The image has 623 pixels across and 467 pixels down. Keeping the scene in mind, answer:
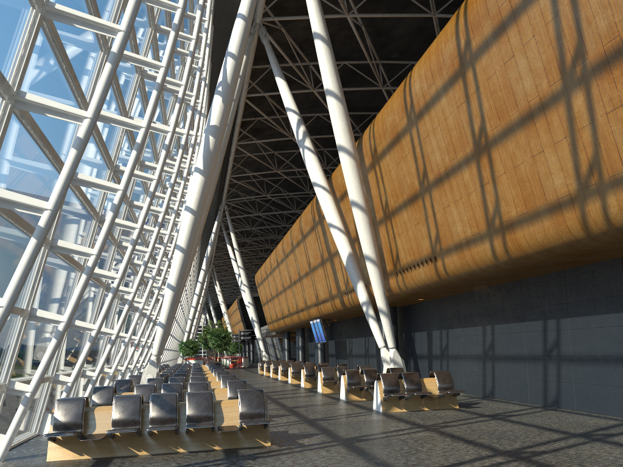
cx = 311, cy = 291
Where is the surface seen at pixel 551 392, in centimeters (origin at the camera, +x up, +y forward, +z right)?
(-230, 1221, 546)

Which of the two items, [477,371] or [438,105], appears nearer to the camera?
[438,105]

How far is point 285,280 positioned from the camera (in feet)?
108

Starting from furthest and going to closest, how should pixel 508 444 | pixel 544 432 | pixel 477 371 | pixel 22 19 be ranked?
1. pixel 477 371
2. pixel 544 432
3. pixel 508 444
4. pixel 22 19

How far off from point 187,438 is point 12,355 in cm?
289

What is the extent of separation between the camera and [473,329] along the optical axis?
1559cm

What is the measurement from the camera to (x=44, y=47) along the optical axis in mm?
6488

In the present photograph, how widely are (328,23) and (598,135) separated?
21.6 m

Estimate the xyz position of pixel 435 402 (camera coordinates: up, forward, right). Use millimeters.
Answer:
(-2588, 12550, 2911)

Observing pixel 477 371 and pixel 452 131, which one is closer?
pixel 452 131

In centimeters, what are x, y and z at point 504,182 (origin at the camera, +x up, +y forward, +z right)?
(209, 1024, 369)

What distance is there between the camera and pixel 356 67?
31.0 metres

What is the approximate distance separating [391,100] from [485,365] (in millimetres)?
7636

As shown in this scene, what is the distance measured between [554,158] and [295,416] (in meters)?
7.32

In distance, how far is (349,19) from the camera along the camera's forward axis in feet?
74.6

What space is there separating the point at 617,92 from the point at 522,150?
85.9 inches

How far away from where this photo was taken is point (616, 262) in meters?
10.3

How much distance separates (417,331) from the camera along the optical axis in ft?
64.1

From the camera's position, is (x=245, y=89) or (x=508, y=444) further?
(x=245, y=89)

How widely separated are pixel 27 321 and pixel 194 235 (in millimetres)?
7717

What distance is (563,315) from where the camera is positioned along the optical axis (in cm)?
1180

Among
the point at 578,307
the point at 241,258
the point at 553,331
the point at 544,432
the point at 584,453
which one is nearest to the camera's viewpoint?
the point at 584,453

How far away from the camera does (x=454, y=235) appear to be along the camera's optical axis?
1251cm
